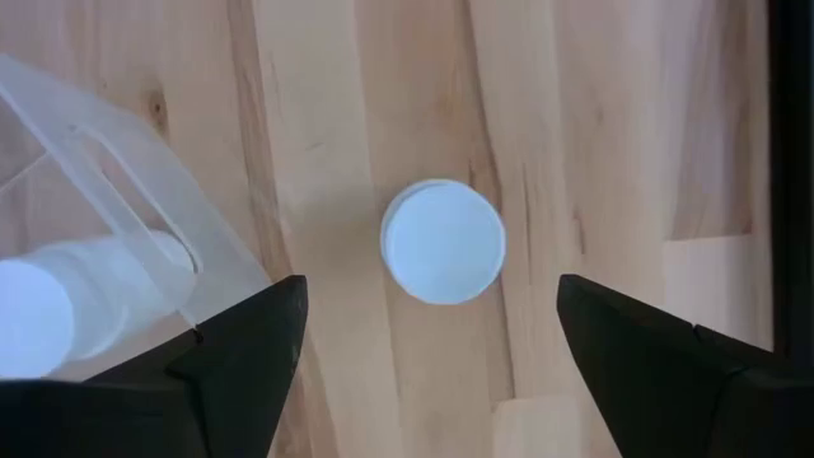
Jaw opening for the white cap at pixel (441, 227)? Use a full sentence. The width of the white cap at pixel (441, 227) is 1.5 inches.
